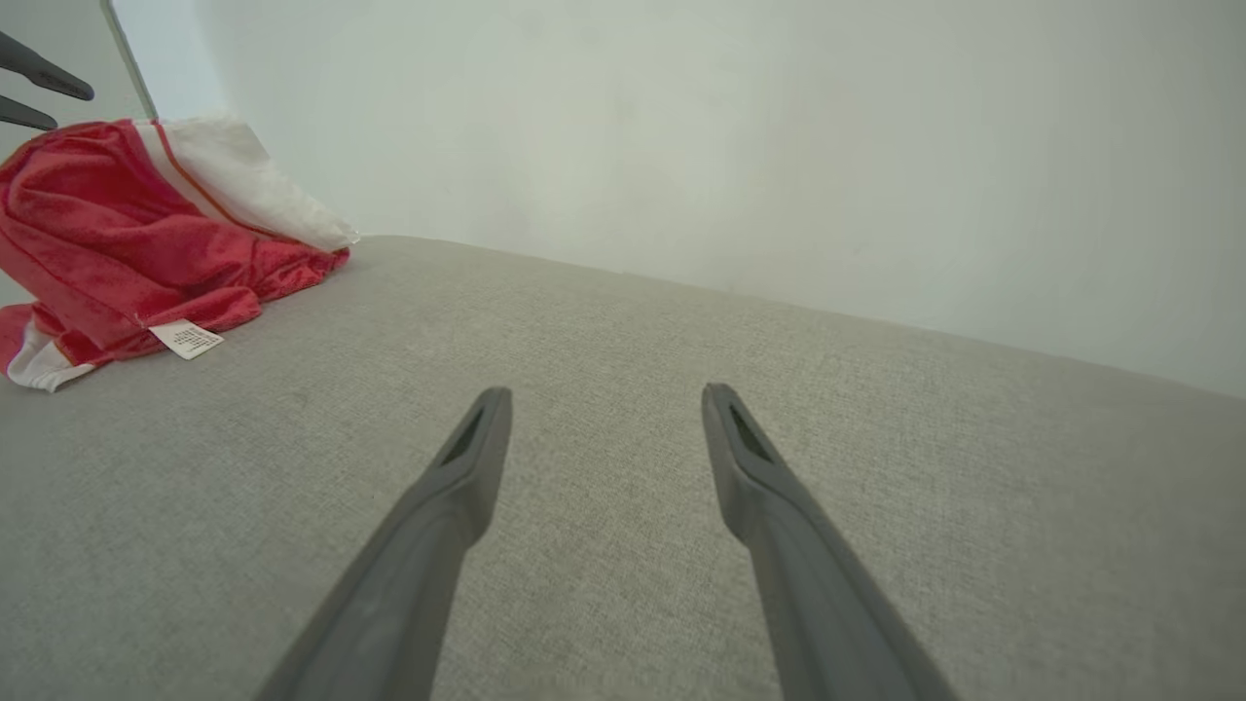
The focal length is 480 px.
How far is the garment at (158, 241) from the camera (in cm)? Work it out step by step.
Real span ≈ 12.4 cm
Opposite edges: (116, 121), (185, 318)
Span in the image = √((185 − 116)² + (318 − 121)²) = 209 px
Depth = focal length × real span / span in the image = 480 × 12.4 / 209 = 28.5 cm
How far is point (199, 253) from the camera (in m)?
0.311
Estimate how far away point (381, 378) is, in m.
0.252
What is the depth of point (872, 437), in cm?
20.1
